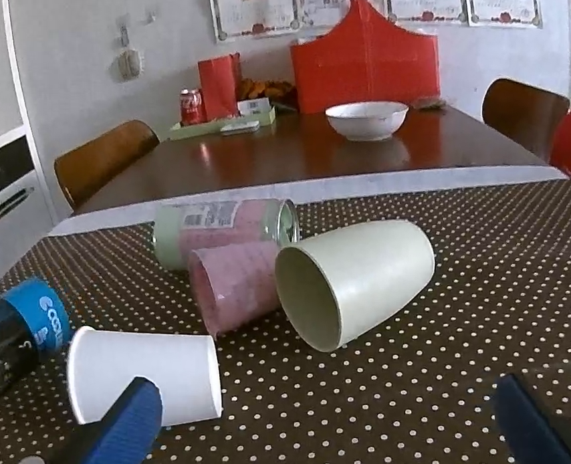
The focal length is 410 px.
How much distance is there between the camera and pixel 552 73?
117.3 cm

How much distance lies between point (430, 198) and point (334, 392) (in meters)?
0.327

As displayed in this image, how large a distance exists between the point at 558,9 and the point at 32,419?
1.689m

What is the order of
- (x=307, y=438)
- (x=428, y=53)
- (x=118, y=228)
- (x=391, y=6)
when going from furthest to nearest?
1. (x=391, y=6)
2. (x=428, y=53)
3. (x=118, y=228)
4. (x=307, y=438)

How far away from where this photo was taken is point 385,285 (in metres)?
0.270

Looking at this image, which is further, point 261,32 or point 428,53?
point 261,32

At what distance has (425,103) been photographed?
3.444 ft

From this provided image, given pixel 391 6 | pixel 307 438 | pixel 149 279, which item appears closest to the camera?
pixel 307 438

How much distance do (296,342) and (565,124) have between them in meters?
0.735

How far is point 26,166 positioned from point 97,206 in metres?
1.008

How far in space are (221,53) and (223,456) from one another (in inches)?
50.44

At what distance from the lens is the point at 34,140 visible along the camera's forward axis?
142.1cm

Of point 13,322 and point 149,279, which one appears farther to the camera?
point 149,279

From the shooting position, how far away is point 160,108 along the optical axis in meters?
1.353

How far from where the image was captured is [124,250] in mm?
497

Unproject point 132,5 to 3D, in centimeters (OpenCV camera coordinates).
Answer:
(-54.0, -77.7, 119.2)

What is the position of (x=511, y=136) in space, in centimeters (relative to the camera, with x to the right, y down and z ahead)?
(57.0, -25.5, 92.7)

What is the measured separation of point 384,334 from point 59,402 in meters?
0.261

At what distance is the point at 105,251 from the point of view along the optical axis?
50.2cm

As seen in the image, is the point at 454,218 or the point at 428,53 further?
the point at 428,53

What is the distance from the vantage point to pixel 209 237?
0.371 meters

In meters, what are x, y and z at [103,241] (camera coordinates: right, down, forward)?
(-0.253, 0.009, 0.536)

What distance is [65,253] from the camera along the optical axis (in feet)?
1.713
